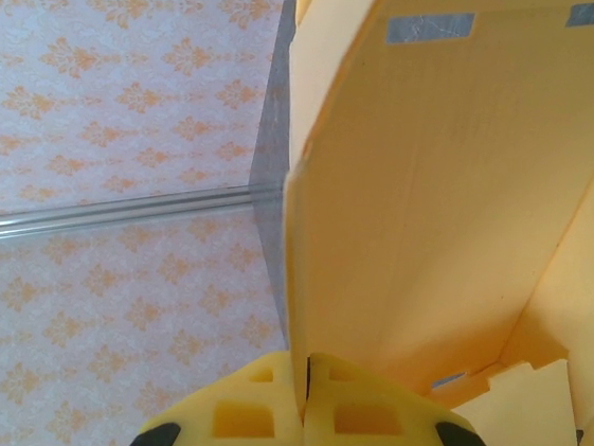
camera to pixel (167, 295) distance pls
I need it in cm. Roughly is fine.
Depth: 73cm.
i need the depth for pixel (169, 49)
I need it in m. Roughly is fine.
It's roughly 0.47m from the lens.
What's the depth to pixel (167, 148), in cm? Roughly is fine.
64cm.
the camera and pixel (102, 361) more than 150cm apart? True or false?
false
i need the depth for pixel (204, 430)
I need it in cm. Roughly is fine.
It's roughly 6cm from the lens.
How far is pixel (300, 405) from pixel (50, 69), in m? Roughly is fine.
approx 0.51m
